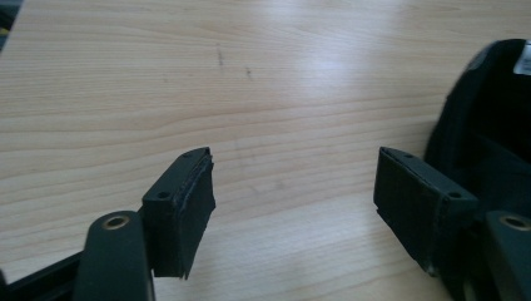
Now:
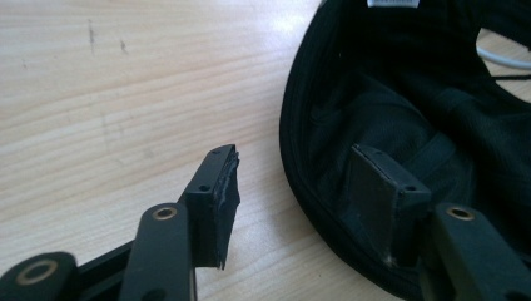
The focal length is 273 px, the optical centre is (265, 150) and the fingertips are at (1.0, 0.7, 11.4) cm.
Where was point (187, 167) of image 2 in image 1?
[317, 205]
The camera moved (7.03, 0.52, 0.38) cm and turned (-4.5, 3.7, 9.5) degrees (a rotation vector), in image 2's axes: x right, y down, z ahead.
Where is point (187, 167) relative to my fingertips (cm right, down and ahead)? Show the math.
Same point in image 1: (317, 205)
Lens distortion: small
Corrected for the turn = (317, 205) rotated by (4.5, -3.7, -9.5) degrees = (305, 175)
Disparity in x = 305 − 187 = 118 px
Pixels from centre = 305 − 265 = 40 px
Depth = (focal length × move right − pixels from centre × move ahead) / disparity = (273 × 7.03 − 40 × 0.38) / 118 = (1919.19 − 15.2) / 118 = 1903.99 / 118 = 16.1 cm
Right of the camera = (x − centre x) × depth / focal length = (187 − 265) × 16.1 / 273 = -4.6 cm
Down from the camera = (y − centre y) × depth / focal length = (167 − 150) × 16.1 / 273 = 1.0 cm
From the fingertips = (right, down, depth) − fingertips = (-4.6, 1.0, 16.1) − (1.0, 0.7, 11.4) = (-5.6, 0.3, 4.7) cm
Would closing now pinch that exact spot? no
